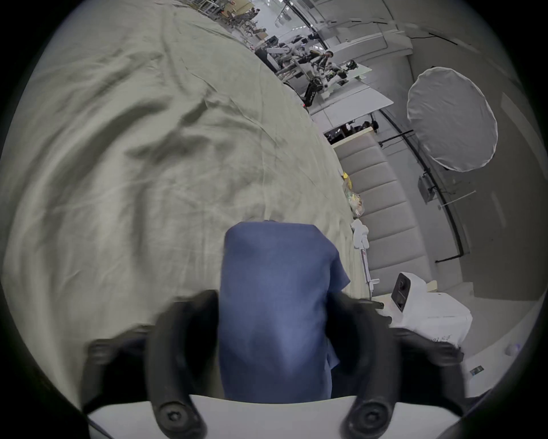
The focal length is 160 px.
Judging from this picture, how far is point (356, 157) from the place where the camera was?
101.4cm

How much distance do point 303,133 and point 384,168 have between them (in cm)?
72.1

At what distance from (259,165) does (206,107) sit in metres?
0.096

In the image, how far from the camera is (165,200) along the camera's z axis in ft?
0.287

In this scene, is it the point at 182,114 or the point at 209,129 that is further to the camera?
the point at 209,129

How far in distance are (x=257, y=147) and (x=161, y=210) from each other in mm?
160

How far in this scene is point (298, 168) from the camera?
0.323 m

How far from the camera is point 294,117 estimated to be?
48.2cm

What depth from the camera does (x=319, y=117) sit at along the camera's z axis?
2.821 meters

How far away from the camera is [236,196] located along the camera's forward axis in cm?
14.5

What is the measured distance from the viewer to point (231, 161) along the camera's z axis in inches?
6.03

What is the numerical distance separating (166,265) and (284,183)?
0.640ft

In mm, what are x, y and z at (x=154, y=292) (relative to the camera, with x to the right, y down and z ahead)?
(-63, 38, 65)

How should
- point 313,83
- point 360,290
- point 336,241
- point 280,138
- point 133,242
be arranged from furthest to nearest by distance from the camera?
1. point 313,83
2. point 360,290
3. point 336,241
4. point 280,138
5. point 133,242

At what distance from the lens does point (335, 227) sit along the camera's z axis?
1.362 ft

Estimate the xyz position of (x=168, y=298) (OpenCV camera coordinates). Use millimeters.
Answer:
(-58, 43, 70)

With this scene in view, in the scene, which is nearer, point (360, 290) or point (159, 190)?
point (159, 190)

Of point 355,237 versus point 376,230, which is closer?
point 355,237

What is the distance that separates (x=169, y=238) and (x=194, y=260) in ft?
0.068

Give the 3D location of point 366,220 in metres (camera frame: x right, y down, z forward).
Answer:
(0.548, 0.002, 0.870)

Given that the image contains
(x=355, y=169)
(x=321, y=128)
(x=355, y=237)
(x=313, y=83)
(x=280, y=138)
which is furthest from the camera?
(x=321, y=128)

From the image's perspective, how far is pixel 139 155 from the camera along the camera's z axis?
0.077m

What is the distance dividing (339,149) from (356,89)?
2.927m
